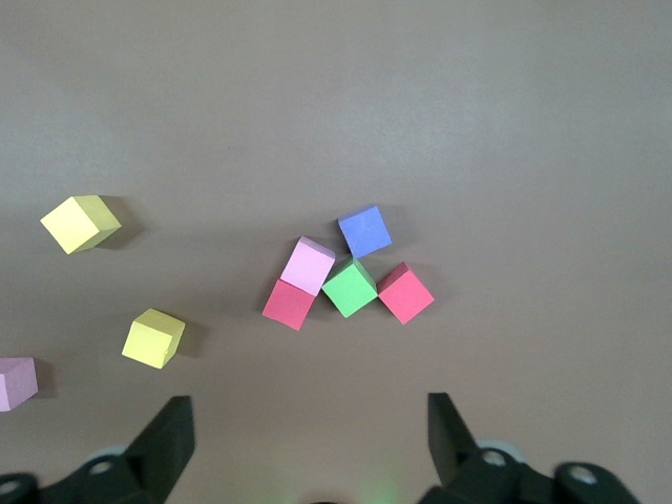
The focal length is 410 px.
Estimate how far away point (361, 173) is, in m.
0.616
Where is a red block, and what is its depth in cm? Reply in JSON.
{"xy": [288, 305], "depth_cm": 59.8}
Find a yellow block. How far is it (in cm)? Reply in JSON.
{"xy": [80, 223], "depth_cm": 56.3}
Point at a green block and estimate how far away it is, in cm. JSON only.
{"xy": [349, 288], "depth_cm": 58.9}
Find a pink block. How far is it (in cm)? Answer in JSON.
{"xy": [311, 261], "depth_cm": 58.4}
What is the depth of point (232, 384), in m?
0.684
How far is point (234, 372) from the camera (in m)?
0.680
